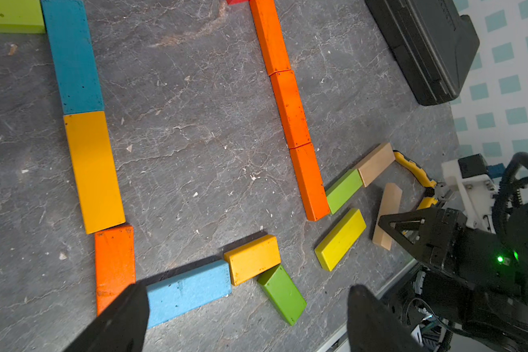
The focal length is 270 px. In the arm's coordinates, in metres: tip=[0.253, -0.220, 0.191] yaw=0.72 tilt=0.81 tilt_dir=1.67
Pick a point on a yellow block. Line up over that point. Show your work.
Yellow block: pixel (85, 126)
Spot straight below the gripper: (144, 235)
Offset right in the picture ≈ -0.053 m
Offset up in the picture ≈ 0.085 m
Picture right, in the arm's axes = (cos(yaw), sin(yaw)) = (cos(0.72), sin(0.72)) = (0.752, 0.659)
Picture up, in the arm's axes = (-sin(yaw), cos(yaw)) = (-0.659, 0.752)
Move = offset right · picture right + offset up · picture up = -0.053 · (0.752, 0.659) + 0.085 · (-0.659, 0.752) = (-0.096, 0.029) m
New position = tip + move = (0.253, -0.220) + (-0.096, 0.029) = (0.157, -0.191) m
Distance to move = √((-0.096)² + 0.029²) = 0.100 m
Lined up before the move (within 0.02 m)? 0.100 ≥ 0.02, so no
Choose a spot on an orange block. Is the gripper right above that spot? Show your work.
Orange block: pixel (114, 240)
Spot straight below the gripper: (144, 235)
Offset right in the picture ≈ -0.025 m
Offset up in the picture ≈ 0.000 m
Picture right, in the arm's axes = (cos(yaw), sin(yaw)) = (cos(0.72), sin(0.72)) = (0.752, 0.659)
Picture up, in the arm's axes = (-sin(yaw), cos(yaw)) = (-0.659, 0.752)
Move = offset right · picture right + offset up · picture up = -0.025 · (0.752, 0.659) + 0.000 · (-0.659, 0.752) = (-0.019, -0.016) m
New position = tip + move = (0.253, -0.220) + (-0.019, -0.016) = (0.234, -0.236) m
Distance to move = √((-0.019)² + (-0.016)²) = 0.025 m
Lined up (within 0.02 m)? 0.025 ≥ 0.02, so no
